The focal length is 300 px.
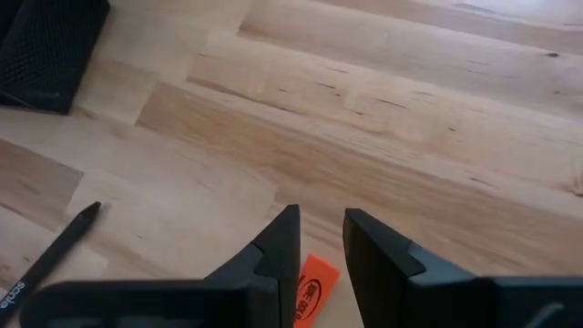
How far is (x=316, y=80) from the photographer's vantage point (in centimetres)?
20.2

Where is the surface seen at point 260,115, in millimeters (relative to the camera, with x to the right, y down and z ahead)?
(-25, -34, 201)

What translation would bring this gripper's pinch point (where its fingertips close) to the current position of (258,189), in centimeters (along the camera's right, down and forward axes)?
(-3.5, -0.4, 7.8)

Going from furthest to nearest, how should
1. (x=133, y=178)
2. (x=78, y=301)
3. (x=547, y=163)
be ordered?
1. (x=133, y=178)
2. (x=547, y=163)
3. (x=78, y=301)

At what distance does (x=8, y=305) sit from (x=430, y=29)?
1.060 feet

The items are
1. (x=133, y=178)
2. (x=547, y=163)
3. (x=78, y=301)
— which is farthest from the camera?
(x=133, y=178)

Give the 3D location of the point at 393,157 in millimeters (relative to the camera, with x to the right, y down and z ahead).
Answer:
(59, -5, 180)

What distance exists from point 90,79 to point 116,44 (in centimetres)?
3.5

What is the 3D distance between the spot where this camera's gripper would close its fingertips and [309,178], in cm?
7.6

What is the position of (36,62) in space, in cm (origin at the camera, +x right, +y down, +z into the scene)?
(-21.3, -8.4, 24.0)

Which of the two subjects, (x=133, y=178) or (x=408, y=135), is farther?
(x=133, y=178)

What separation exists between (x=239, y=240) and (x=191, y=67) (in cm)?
13.3

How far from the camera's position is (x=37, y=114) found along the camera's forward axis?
0.754ft

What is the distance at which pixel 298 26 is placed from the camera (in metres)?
0.21

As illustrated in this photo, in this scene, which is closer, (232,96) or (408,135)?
(408,135)

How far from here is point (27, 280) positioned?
7.27 inches

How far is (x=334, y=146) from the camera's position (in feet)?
0.61

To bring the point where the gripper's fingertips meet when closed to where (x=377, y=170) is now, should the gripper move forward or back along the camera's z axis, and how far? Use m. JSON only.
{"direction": "forward", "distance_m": 0.070}

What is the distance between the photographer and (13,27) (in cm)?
24.4

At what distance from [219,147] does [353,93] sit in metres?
0.10

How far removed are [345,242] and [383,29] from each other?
16.6cm

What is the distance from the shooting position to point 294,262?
0.08 metres

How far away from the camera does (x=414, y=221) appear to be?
0.553 ft

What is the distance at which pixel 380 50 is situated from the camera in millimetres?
200

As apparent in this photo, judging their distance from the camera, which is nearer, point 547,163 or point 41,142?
point 547,163

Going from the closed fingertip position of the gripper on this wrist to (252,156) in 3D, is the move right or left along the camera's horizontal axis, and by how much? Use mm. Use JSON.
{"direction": "left", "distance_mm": 39}

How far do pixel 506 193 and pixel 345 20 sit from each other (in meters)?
0.15
